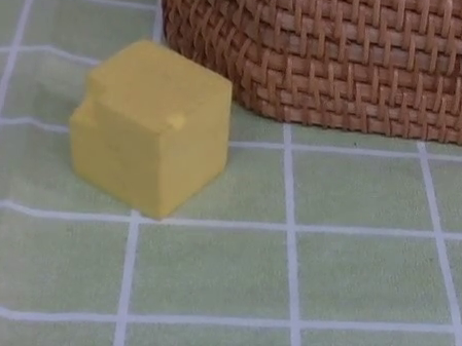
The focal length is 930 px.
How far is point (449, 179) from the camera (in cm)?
32.0
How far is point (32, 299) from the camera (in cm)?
25.6
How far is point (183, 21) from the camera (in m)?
0.332
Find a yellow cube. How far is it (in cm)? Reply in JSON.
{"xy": [147, 126], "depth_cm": 26.2}
